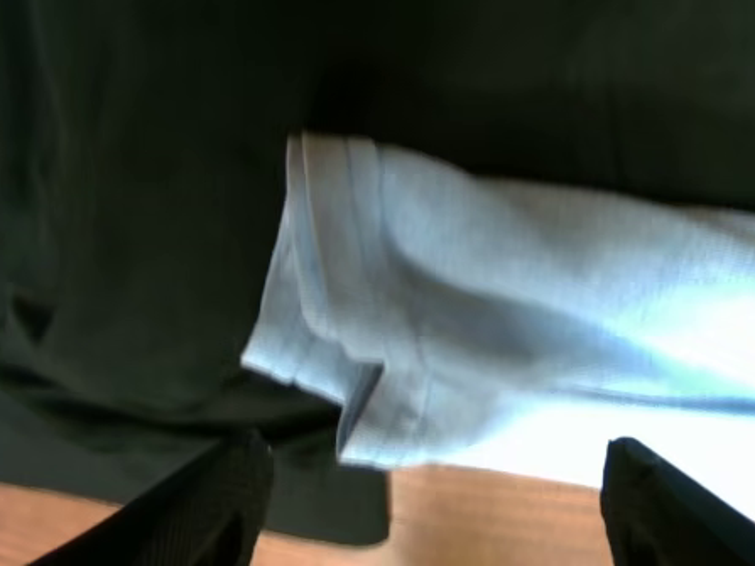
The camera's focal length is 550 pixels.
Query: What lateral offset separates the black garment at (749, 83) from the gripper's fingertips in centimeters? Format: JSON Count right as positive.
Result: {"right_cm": 7.3}
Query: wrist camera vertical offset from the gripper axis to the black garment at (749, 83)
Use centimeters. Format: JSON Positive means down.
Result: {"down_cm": -5.4}
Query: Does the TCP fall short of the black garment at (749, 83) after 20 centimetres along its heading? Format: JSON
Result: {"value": false}
